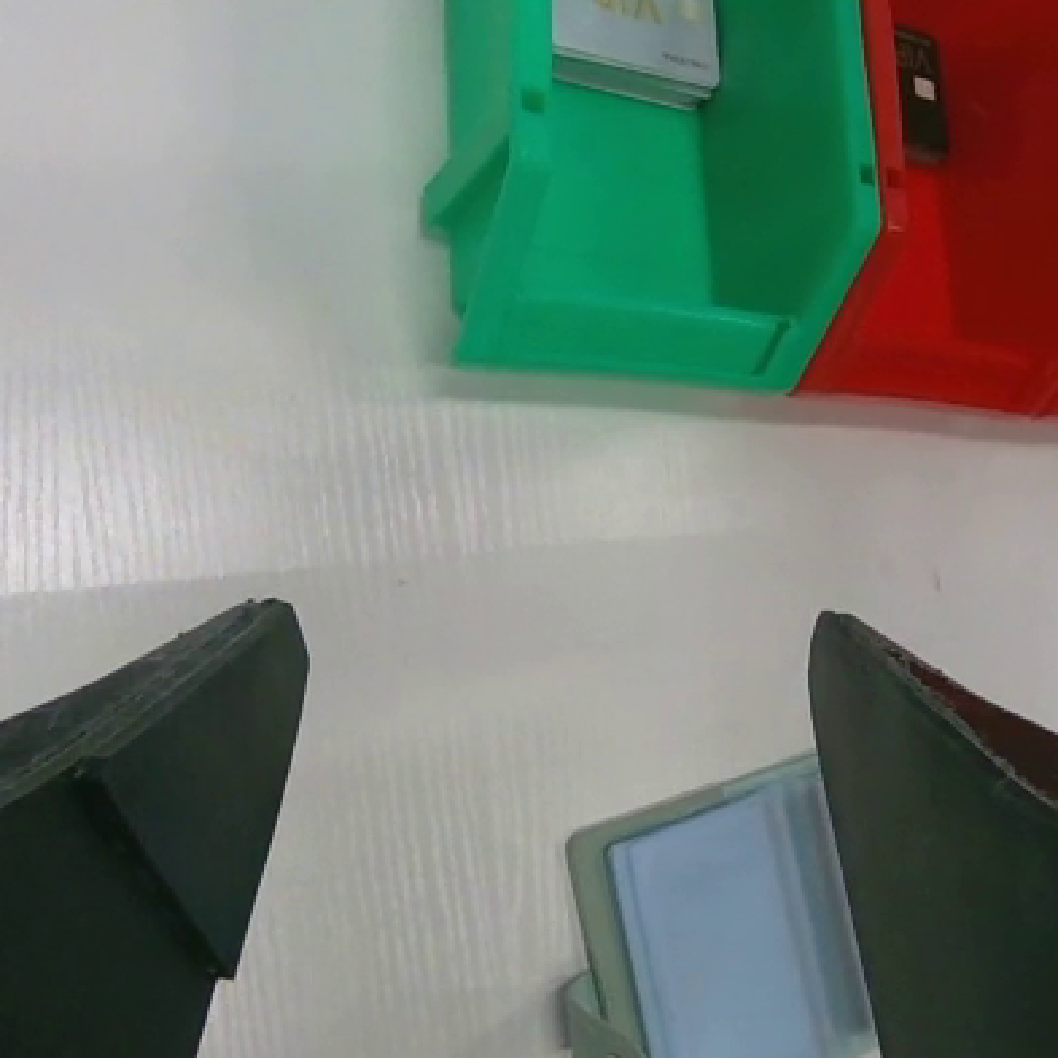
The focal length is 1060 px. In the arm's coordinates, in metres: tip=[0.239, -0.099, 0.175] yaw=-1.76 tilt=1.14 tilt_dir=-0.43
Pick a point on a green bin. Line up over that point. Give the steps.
Green bin: pixel (642, 240)
Going straight down, the gripper lands at: (297, 662)
Offset right in the image ≈ 0.108 m
Offset up in the image ≈ 0.149 m
Image right, in the arm's axes = (cos(yaw), sin(yaw)) = (cos(-1.76), sin(-1.76)) = (-0.188, -0.982)
Image up, in the arm's axes = (-sin(yaw), cos(yaw)) = (0.982, -0.188)
Move = offset right · image right + offset up · image up = 0.108 · (-0.188, -0.982) + 0.149 · (0.982, -0.188) = (0.126, -0.134) m
Goal = tip + move = (0.239, -0.099) + (0.126, -0.134) = (0.365, -0.233) m
Distance to move = √(0.126² + (-0.134)²) = 0.184 m
Lined up to begin with (within 0.02 m)? 0.184 ≥ 0.02, so no
